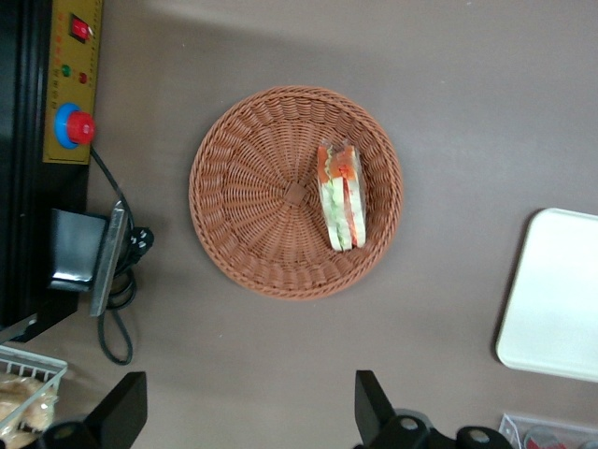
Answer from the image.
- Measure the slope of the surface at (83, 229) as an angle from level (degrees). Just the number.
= 16
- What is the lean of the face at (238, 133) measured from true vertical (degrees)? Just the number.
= 31
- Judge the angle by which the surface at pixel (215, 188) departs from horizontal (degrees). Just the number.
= 53
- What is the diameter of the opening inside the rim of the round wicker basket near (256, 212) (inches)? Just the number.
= 10.8
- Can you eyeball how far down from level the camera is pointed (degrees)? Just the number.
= 82
